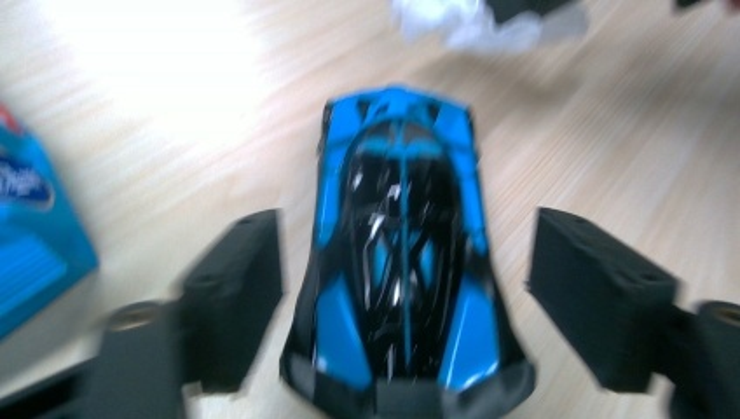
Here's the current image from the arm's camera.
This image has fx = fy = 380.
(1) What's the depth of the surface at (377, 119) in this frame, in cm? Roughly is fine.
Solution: 16 cm.
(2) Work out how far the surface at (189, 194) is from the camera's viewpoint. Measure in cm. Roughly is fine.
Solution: 17 cm.
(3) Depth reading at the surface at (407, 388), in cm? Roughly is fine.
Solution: 10 cm.
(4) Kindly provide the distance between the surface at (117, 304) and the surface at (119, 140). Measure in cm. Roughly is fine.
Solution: 9 cm.
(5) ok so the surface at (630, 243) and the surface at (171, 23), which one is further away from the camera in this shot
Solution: The surface at (171, 23).
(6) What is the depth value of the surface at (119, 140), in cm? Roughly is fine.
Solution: 19 cm.
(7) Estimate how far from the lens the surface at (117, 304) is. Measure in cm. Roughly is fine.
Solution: 14 cm.
